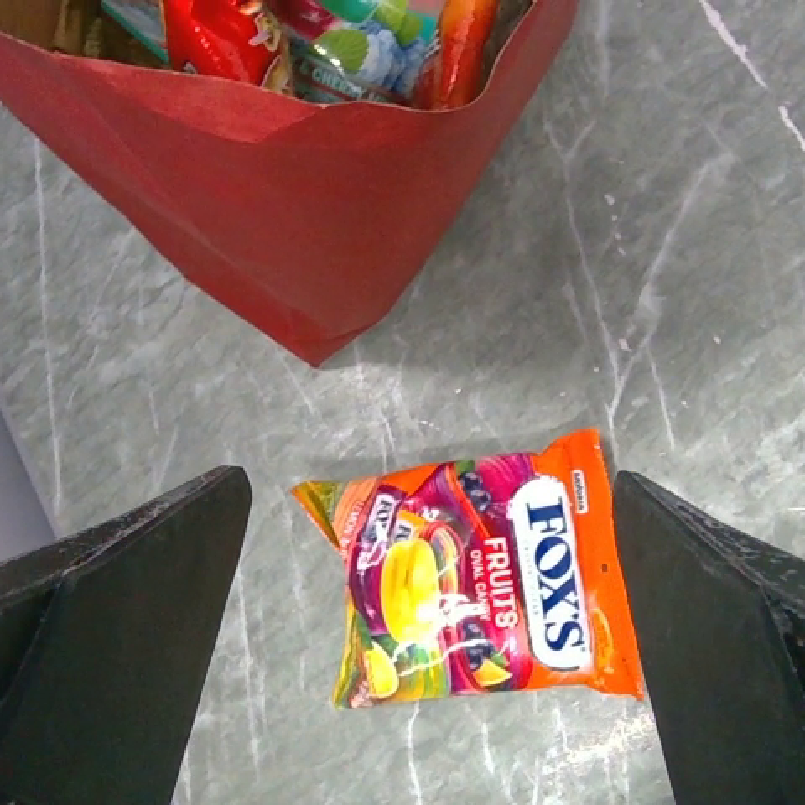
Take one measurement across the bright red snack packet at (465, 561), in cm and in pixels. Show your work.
Actual size: about 11.9 cm
Edges: (447, 463), (489, 692)
Size in the image = sqrt((489 - 447)^2 + (692 - 463)^2) = 233 px
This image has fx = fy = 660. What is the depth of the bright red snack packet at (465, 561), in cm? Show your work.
Depth = focal length * actual size / size in the image = 660 * 11.9 / 233 = 33.7 cm
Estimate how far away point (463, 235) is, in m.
0.38
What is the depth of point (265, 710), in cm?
39.0
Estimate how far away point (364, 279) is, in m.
0.26
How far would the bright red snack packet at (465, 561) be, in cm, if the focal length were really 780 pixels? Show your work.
Depth = focal length * actual size / size in the image = 780 * 11.9 / 233 = 39.8 cm
